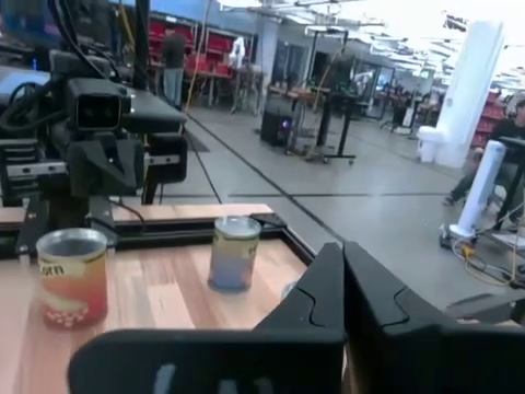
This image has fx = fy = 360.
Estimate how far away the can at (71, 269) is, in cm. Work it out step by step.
Actual size ≈ 11.6 cm
Endpoints: (71, 229), (73, 328)
Size in the image = √((73 - 71)² + (328 - 229)²) = 99 px
Depth = focal length × actual size / size in the image = 360 × 11.6 / 99 = 42.2 cm
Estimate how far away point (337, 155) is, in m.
5.060
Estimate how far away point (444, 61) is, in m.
5.242
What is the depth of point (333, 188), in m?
3.915
